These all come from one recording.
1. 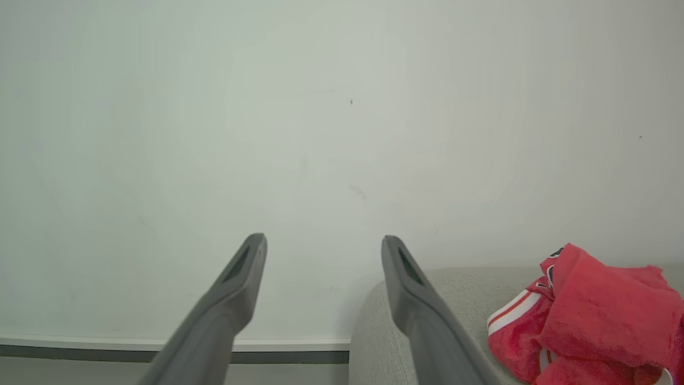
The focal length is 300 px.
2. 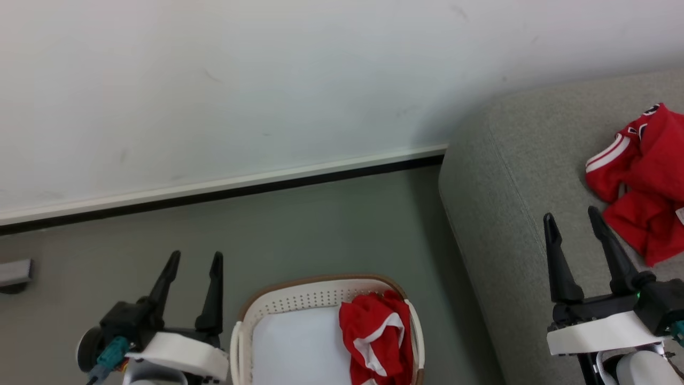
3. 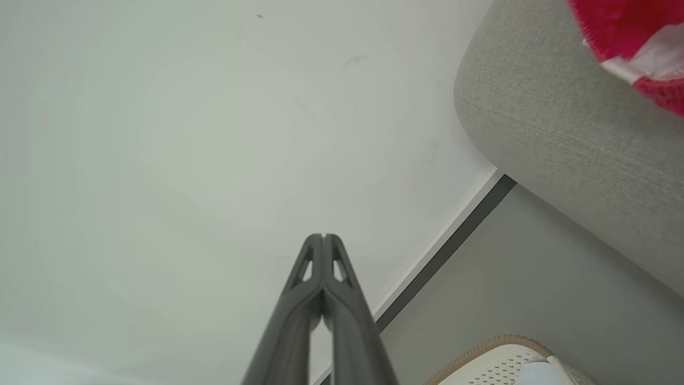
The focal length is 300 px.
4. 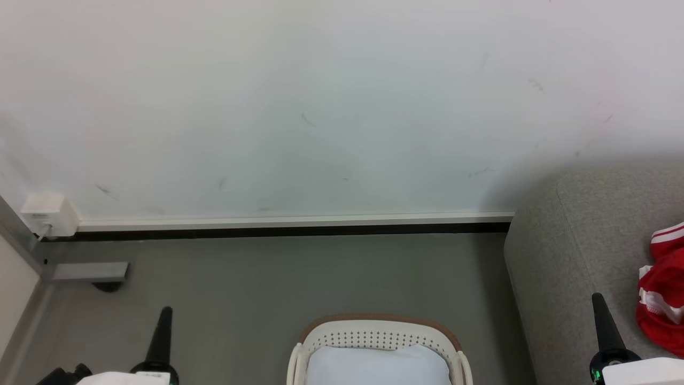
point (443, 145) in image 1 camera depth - 55.1cm
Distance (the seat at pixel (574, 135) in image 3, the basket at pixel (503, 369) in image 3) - 36.3cm
